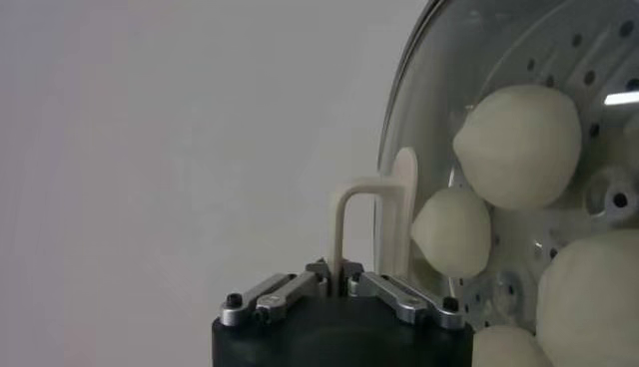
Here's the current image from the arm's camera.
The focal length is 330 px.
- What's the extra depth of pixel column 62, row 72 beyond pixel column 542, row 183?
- 273 mm
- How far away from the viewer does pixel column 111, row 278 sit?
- 533 mm
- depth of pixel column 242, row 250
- 535 mm
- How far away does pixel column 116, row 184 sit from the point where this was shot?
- 503 mm
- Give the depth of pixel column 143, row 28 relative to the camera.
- 455 mm
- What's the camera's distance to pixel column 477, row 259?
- 244 mm
